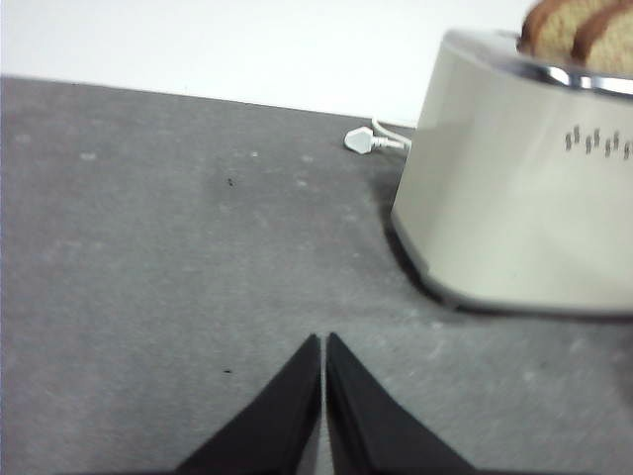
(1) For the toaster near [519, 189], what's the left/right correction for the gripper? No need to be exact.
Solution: Right by 12 centimetres.
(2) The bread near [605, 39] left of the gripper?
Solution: No.
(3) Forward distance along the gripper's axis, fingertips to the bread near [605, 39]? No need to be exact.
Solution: 21 centimetres.
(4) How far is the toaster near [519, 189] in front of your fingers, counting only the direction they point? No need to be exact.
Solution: 17 centimetres.
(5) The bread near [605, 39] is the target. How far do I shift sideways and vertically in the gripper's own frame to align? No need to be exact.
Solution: Right by 18 centimetres, then up by 9 centimetres.
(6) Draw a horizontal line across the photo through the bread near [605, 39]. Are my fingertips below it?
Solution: Yes.
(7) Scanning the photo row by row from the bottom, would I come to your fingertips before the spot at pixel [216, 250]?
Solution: Yes.
